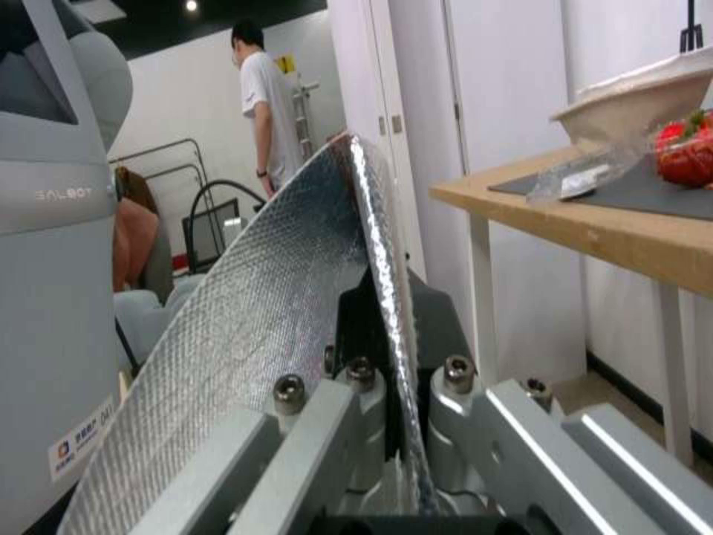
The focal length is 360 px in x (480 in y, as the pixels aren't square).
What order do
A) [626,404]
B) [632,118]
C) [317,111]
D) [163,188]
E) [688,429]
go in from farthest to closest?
[317,111], [163,188], [626,404], [688,429], [632,118]

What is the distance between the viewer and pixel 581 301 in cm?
143.6

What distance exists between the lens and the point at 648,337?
1.149 metres

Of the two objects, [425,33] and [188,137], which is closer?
[425,33]

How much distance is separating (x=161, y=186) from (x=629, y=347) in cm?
331.1

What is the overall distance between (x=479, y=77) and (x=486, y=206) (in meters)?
0.871

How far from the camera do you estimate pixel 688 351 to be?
3.298 ft

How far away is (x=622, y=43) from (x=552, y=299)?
69.4 centimetres

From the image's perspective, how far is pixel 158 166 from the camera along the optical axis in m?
3.087

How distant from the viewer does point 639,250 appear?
243 mm

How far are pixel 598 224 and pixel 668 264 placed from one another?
0.065 meters

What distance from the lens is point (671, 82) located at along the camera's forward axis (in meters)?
0.438

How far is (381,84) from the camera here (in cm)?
114.7

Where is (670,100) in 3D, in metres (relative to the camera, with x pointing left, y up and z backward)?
(-0.394, 0.158, -0.449)

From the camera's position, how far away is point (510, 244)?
1358 millimetres

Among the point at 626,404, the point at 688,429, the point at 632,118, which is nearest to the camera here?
the point at 632,118

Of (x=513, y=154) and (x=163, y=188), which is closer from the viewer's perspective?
(x=513, y=154)

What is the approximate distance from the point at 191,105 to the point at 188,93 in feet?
0.277

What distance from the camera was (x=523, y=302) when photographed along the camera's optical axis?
1398 millimetres

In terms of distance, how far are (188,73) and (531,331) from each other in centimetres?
310.7

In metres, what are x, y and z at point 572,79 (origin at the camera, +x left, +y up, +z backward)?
(-0.787, 0.516, -1.305)

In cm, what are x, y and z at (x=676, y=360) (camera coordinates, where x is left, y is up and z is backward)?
(-86.6, -18.8, -96.7)

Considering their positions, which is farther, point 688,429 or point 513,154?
point 513,154
